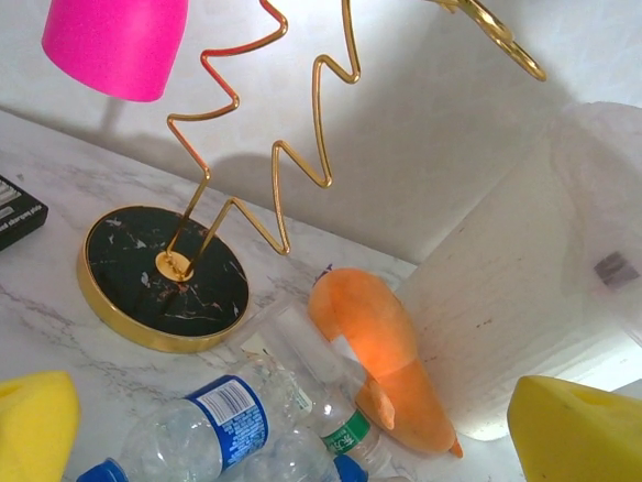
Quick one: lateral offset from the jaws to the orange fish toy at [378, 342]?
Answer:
Right by 3.0 in
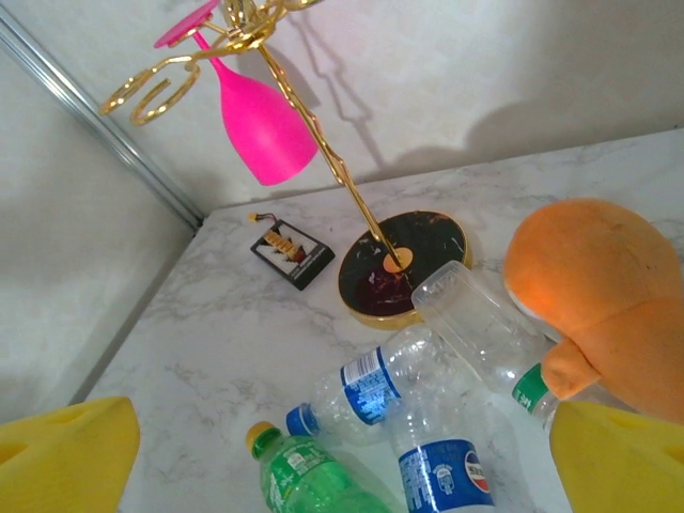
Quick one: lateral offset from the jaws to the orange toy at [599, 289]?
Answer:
Right by 6.6 in
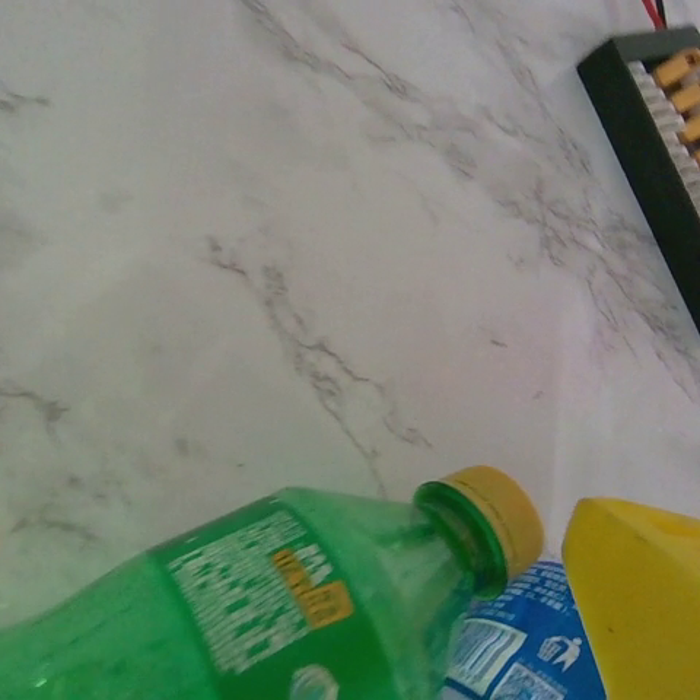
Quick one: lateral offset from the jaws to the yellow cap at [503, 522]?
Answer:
Right by 2.2 in
